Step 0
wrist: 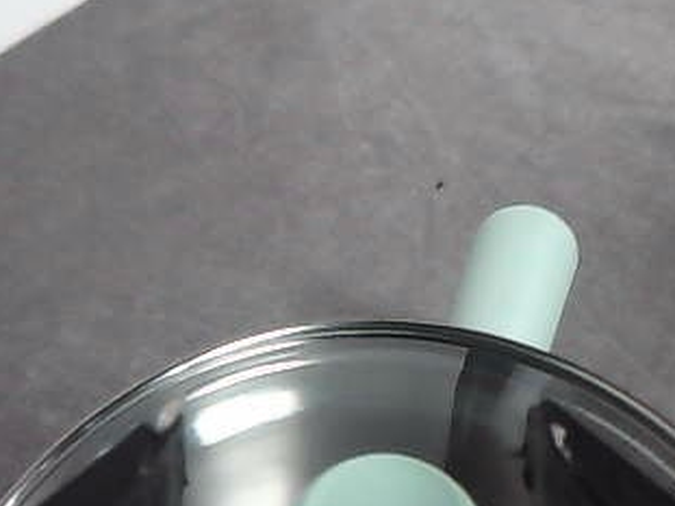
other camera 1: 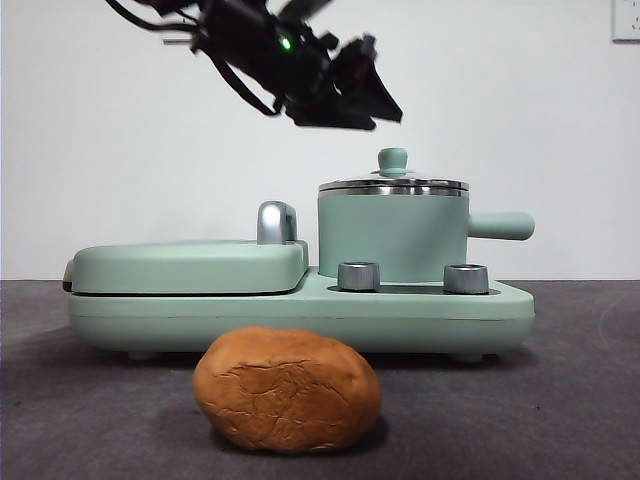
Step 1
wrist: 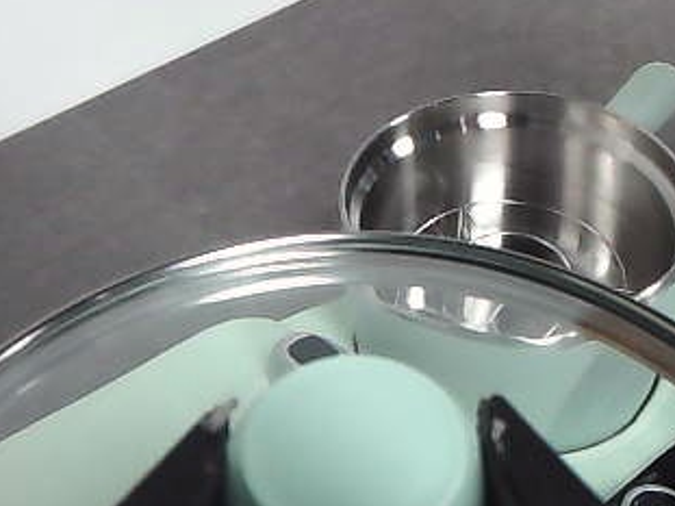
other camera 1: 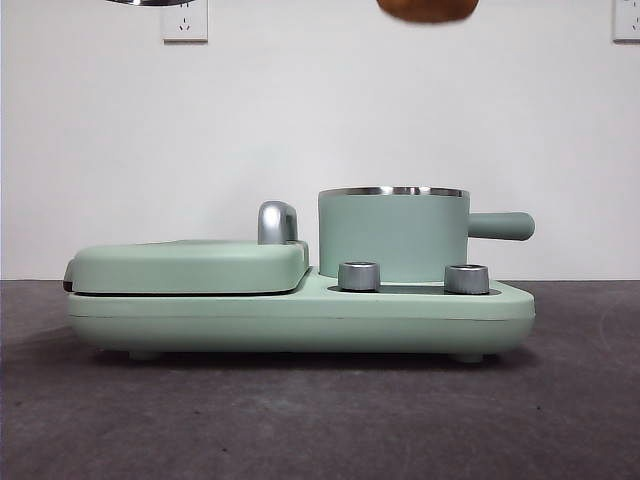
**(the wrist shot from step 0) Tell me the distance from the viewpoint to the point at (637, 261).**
About 45.6 cm

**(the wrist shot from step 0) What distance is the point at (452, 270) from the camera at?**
About 45.4 cm

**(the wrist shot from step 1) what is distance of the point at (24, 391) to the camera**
About 17.2 cm

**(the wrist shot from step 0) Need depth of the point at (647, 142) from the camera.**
About 52.2 cm

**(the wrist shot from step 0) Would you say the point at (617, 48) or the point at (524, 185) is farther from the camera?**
The point at (617, 48)

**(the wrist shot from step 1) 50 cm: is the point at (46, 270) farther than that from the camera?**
Yep

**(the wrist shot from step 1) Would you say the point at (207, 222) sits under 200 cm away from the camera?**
Yep

